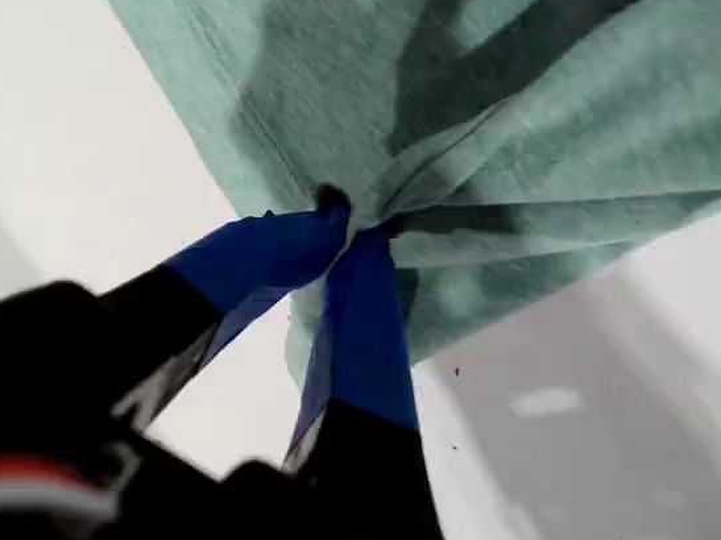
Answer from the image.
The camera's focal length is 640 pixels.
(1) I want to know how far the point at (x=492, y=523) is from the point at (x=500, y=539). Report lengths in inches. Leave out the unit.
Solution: 0.2
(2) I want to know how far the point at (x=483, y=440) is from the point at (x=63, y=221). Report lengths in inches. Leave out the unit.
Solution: 6.3
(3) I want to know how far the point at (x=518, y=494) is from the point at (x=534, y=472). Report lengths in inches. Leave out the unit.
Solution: 0.4
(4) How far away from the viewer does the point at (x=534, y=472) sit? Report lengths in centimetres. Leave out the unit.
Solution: 17.7
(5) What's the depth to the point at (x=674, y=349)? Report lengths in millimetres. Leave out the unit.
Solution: 142
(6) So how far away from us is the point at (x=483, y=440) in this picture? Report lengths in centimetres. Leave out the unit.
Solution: 17.9
